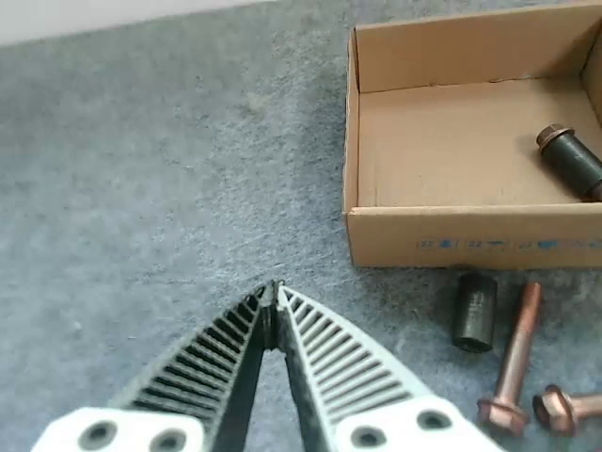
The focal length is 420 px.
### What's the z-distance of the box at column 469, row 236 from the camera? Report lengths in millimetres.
195mm.

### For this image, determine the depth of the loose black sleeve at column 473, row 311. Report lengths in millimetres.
195mm.

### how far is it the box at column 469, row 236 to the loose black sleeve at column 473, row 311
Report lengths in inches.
1.3in.

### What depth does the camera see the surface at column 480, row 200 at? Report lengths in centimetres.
24.2cm.

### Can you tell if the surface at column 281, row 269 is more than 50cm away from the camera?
No.

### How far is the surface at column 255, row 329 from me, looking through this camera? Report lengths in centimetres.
11.3cm.

